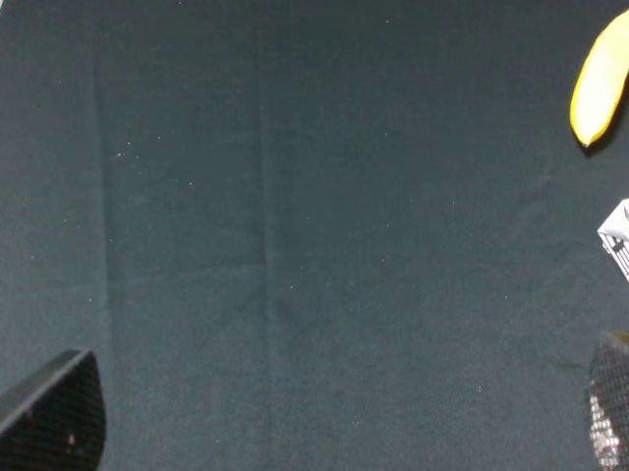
Which of pixel (90, 103) and pixel (106, 369) is the camera farther from?
Pixel (90, 103) is further.
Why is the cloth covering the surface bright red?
It isn't red; it's dark blue-grey.
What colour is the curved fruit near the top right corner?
Yellow
Which has the lower depth value, pixel (559, 174) or pixel (338, 323)?
Pixel (338, 323) is nearer.
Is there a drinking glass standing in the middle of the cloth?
No, the middle of the cloth is empty.
So how far away from us is the banana at pixel (600, 82) in this picture? Round it.
Somewhere near 44 cm.
